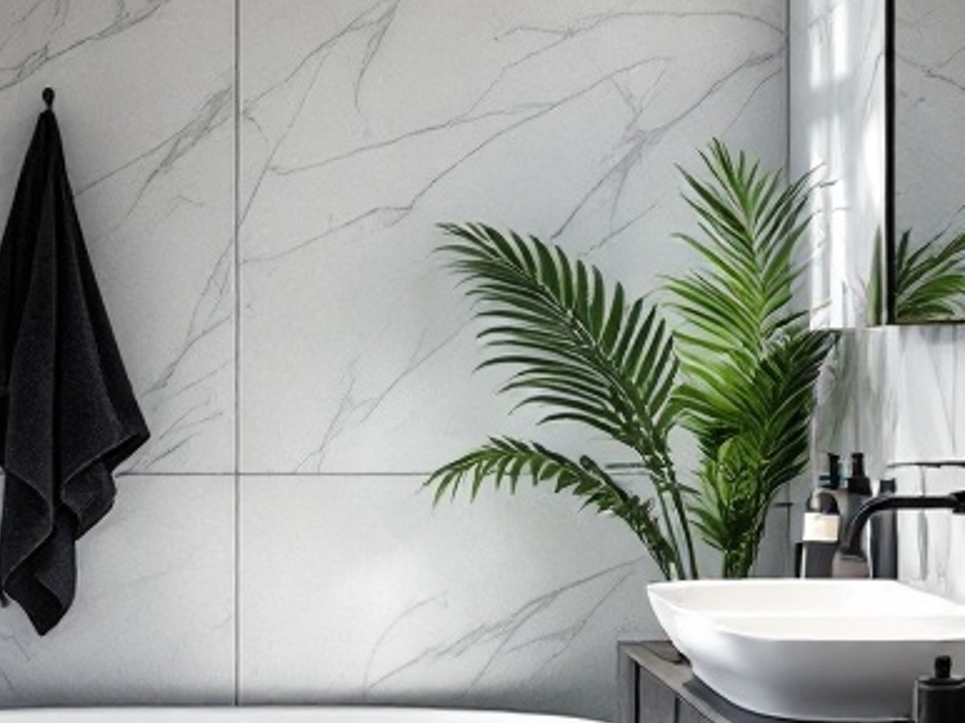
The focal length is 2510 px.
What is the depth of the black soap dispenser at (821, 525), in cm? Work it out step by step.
Edges: (833, 472), (810, 579)
Physical span ≈ 17.1 cm
Span in the image = √((833 − 810)² + (579 − 472)²) = 109 px
Distance from the camera = focal length × physical span ÷ span in the image = 2510 × 17.1 ÷ 109 = 393.8 cm
